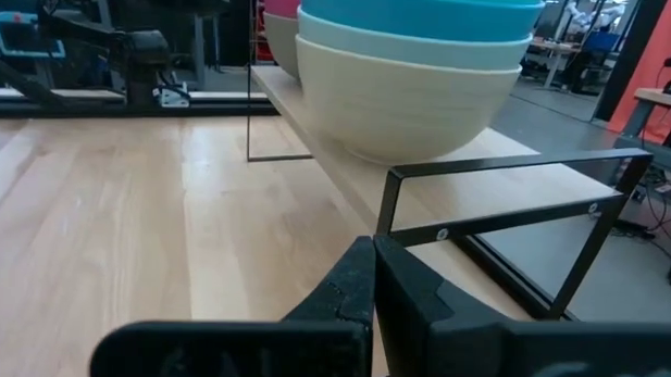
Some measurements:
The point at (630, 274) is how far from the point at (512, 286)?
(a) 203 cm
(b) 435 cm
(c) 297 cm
a
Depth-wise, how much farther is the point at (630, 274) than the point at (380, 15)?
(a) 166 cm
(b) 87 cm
a
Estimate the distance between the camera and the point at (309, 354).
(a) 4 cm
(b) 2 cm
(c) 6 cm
a
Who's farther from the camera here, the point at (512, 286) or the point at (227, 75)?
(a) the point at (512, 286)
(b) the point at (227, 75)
b
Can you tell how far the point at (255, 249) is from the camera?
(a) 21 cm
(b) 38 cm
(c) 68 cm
b
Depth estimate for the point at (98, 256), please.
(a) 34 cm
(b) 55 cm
a
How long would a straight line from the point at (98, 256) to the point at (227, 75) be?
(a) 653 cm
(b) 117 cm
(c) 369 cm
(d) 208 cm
c
